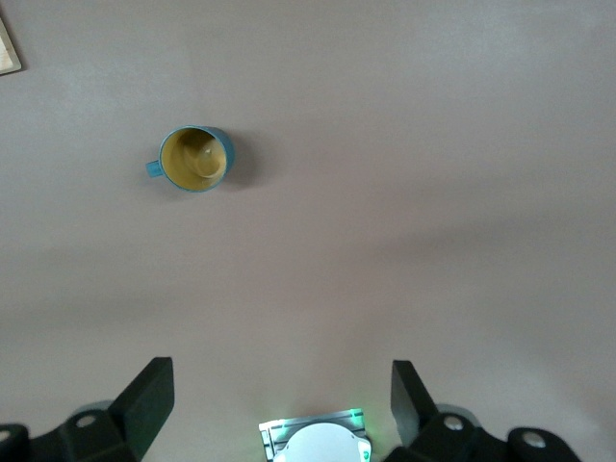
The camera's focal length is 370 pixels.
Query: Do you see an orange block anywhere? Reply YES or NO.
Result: NO.
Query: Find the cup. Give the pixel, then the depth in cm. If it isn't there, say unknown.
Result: x=195, y=160, 54.6 cm
